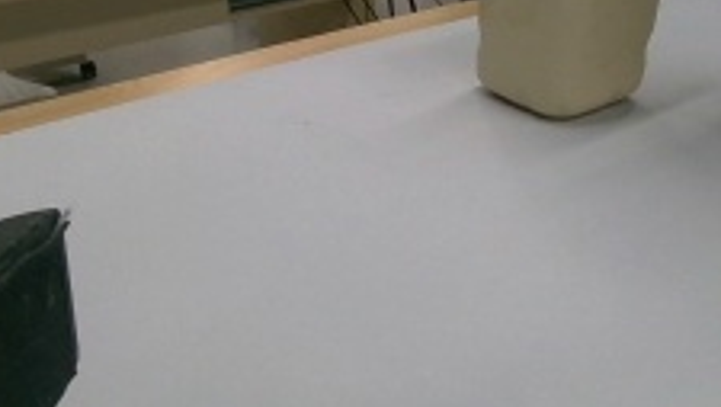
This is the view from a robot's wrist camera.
Need to know if the cup at (575, 8) is further from the camera than pixel (251, 1). Nope
Checking: how far is pixel (709, 286) from my camera right now? 28.0 cm
For this image, determine the depth of pixel (379, 373). 23.9 cm
For the log: distance between the cup at (575, 8) and pixel (129, 350)? 28.1 cm
Find the distance between pixel (408, 187) and the camera. 35.0 cm
What depth does the camera see pixel (642, 145) at? 38.5 cm
